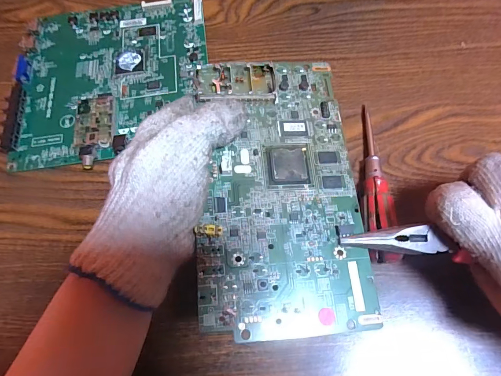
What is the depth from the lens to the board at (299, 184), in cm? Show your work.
Edge pixels: (273, 62), (291, 338)
True size across the line of sight ≈ 17.6 cm
Apparent size = sqrt((291 - 273)^2 + (338 - 62)^2) = 277 px
Focal length ≈ 330 px
Depth = focal length * true size / apparent size = 330 * 17.6 / 277 = 21.0 cm
